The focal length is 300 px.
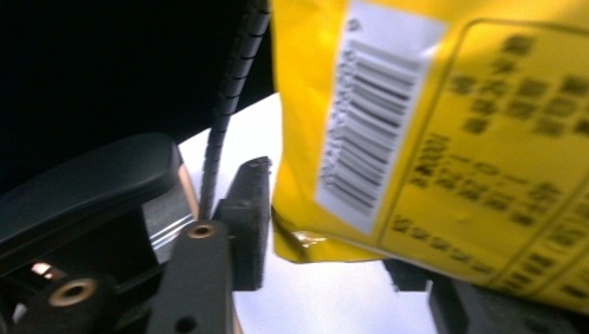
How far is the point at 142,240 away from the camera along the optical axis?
0.989 feet

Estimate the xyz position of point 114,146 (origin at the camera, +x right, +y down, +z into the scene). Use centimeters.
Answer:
(-17.0, -1.9, 28.5)

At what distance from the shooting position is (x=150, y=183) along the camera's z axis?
0.24m

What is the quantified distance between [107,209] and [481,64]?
0.857 ft

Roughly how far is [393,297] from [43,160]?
0.37 meters

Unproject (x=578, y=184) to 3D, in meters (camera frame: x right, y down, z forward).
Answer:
(0.039, 0.002, 0.042)

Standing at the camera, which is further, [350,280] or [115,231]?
[115,231]

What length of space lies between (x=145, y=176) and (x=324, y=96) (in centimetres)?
21.5

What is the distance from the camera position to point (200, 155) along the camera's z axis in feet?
1.19

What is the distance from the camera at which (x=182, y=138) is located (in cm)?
39.1

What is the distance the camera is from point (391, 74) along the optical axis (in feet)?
0.17

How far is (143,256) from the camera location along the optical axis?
31.0cm

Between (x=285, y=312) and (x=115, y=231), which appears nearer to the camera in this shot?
(x=285, y=312)

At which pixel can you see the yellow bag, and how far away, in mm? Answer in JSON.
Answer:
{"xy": [445, 131], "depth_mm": 56}

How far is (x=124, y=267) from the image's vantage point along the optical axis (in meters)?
0.30

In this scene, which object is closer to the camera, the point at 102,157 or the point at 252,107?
the point at 102,157

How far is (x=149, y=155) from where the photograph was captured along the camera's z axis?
0.26m

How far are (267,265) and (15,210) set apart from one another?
0.21m
